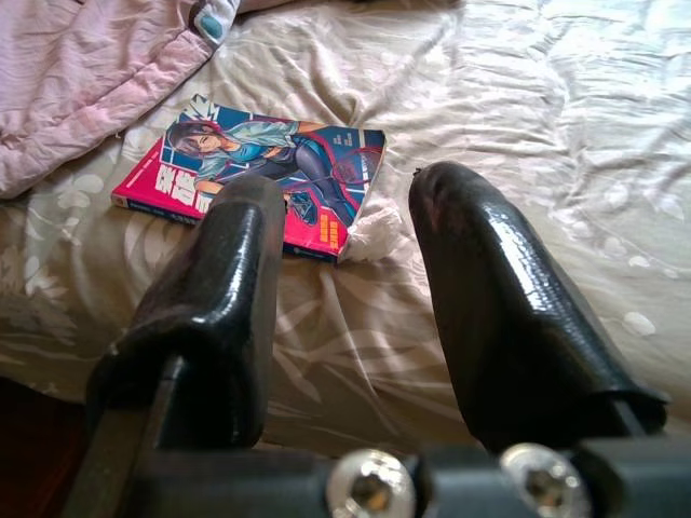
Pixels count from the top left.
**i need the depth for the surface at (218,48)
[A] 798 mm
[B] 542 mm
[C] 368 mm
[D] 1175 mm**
[B] 542 mm

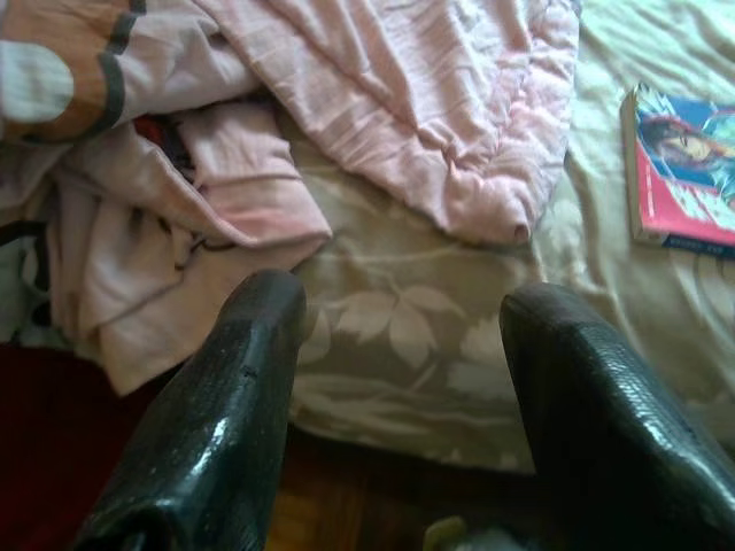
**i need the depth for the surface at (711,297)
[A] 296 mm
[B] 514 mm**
[A] 296 mm

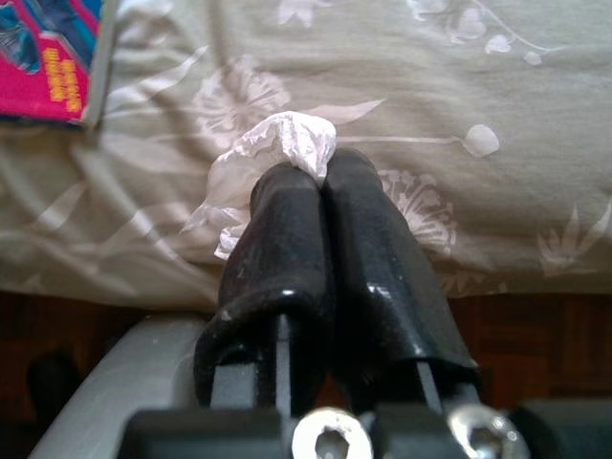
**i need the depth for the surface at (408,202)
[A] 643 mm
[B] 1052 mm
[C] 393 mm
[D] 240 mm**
[D] 240 mm

